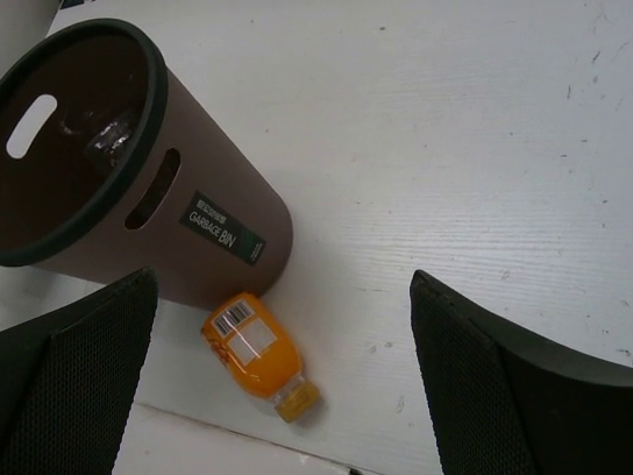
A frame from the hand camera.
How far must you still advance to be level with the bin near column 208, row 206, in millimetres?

154 mm or so.

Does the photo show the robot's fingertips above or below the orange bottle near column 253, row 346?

In the photo, the robot's fingertips are above the orange bottle near column 253, row 346.

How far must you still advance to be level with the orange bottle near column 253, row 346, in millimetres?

91 mm or so.

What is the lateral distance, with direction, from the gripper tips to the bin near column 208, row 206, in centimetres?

6.6 cm left to line up with the bin near column 208, row 206.

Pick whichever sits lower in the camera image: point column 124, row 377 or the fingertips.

In the camera image, point column 124, row 377 appears lower than the fingertips.

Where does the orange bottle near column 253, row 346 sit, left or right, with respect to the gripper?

Should be left.

